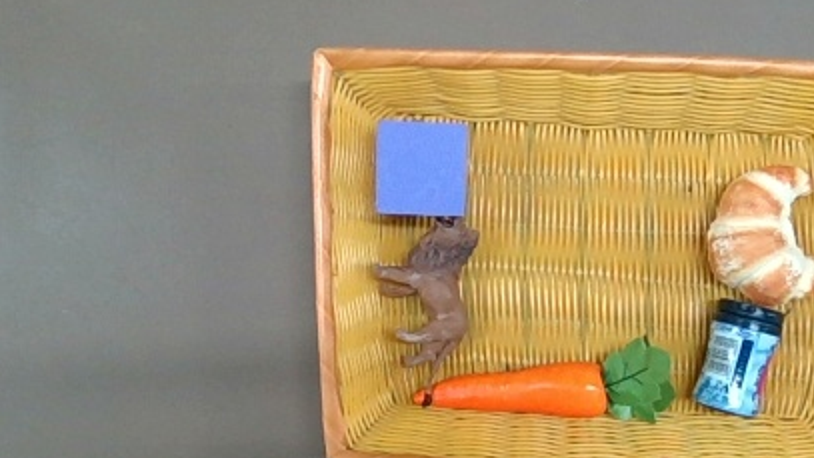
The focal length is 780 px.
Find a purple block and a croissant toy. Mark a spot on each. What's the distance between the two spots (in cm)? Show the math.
Purple block: pixel (423, 157), depth ≈ 50.8 cm
Croissant toy: pixel (757, 257), depth ≈ 53.2 cm
Offset across the image ≈ 23.5 cm
Depth offset = 53.2 − 50.8 = 2.4 cm
Total distance = √(offset across the image² + depth offset²) = √(23.5² + 2.4²) = 23.6 cm
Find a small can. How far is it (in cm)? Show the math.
Location: (743, 329)
Opposite edges: (724, 411), (753, 305)
Span in the image = √((753 − 724)² + (411 − 305)²) = 110 px
True span ≈ 7.7 cm
Distance from the camera = focal length × true span ÷ span in the image = 780 × 7.7 ÷ 110 = 54.6 cm
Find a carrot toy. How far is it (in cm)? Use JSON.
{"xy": [633, 387], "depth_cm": 55.8}
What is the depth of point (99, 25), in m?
0.576
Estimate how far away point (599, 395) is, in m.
0.558
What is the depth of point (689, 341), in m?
0.582
